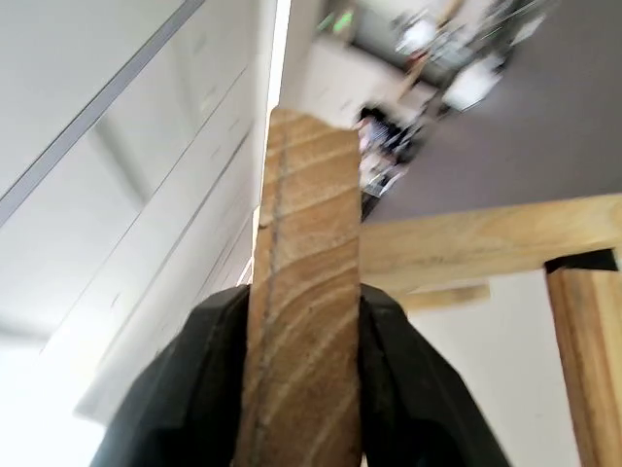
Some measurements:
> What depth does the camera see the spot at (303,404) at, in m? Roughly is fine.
Roughly 0.07 m from the viewpoint.
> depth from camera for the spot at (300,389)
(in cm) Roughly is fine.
Maybe 7 cm.
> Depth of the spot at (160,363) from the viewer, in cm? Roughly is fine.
Looks like 6 cm.
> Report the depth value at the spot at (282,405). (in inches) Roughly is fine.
Depth: 3 in.
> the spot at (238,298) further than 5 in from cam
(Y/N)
N
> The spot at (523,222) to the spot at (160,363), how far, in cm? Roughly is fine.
~15 cm
